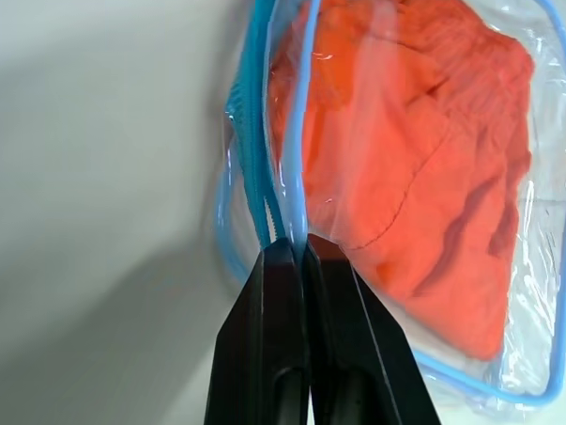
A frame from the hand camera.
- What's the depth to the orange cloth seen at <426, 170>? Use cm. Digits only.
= 17
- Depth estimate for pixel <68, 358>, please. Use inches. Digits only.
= 4
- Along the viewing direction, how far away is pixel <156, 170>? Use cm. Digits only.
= 12
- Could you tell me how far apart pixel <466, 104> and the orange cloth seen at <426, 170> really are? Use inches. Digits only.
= 2
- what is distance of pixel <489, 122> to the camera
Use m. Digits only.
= 0.19
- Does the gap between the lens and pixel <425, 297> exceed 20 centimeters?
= no
